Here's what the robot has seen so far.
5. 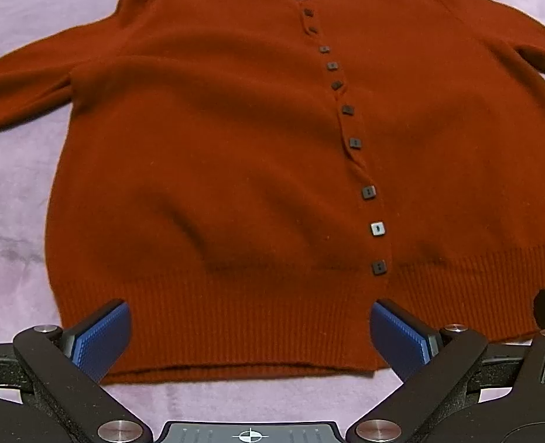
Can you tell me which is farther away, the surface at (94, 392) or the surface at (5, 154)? surface at (5, 154)
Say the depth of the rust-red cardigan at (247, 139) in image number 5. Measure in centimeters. 33.7
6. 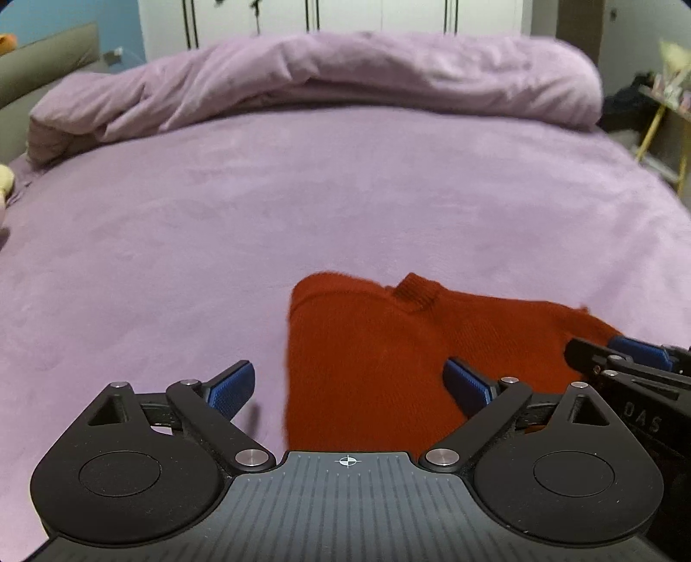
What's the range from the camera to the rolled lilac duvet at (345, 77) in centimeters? 54.4
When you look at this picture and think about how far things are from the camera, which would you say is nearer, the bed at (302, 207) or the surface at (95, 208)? bed at (302, 207)
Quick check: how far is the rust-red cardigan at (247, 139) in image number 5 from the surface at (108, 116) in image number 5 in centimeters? 12.5
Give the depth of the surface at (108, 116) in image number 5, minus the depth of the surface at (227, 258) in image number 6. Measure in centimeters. 9.0
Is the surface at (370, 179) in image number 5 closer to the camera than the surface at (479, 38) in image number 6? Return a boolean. True
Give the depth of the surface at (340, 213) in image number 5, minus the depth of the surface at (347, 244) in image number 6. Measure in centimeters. 4.2
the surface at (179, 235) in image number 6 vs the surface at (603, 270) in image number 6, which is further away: surface at (179, 235) in image number 6
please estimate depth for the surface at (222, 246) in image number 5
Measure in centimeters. 29.5
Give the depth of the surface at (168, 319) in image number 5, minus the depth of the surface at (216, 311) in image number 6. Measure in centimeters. 5.7
